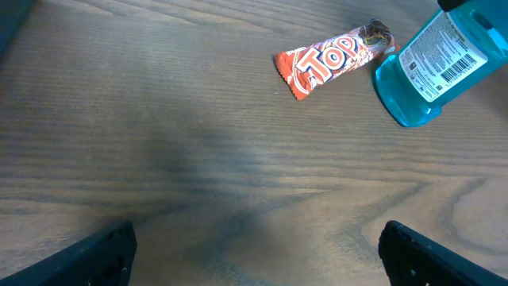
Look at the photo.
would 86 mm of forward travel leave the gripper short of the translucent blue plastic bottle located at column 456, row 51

Yes.

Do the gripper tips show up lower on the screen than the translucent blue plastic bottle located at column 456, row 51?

Yes.

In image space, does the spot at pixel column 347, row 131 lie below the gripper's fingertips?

No.

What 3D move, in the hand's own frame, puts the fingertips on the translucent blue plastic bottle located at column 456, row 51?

Right by 163 mm; up by 48 mm; forward by 148 mm.

